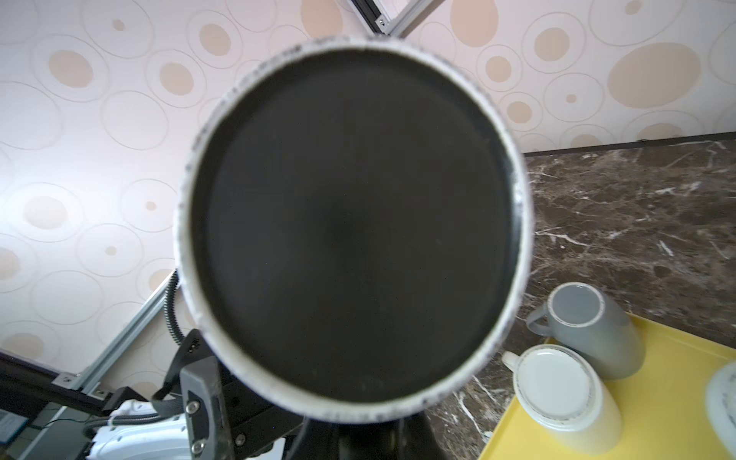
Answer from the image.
Q1. Report the depth value at point (x=614, y=64).
A1. 434 mm

Q2. I'd like to know the distance between point (x=584, y=194) and point (x=553, y=206).
A2. 51 mm

Q3. Depth reading at point (x=540, y=86)?
A3. 541 mm

Q4. What is the depth value of point (x=183, y=51)?
A4. 527 mm

Q5. Tell me the distance between the camera and point (x=96, y=360).
A5. 520 mm

Q6. For this image, determine the depth of point (x=553, y=206).
A6. 507 mm

Q7. i need the depth for point (x=584, y=194)
A7. 479 mm

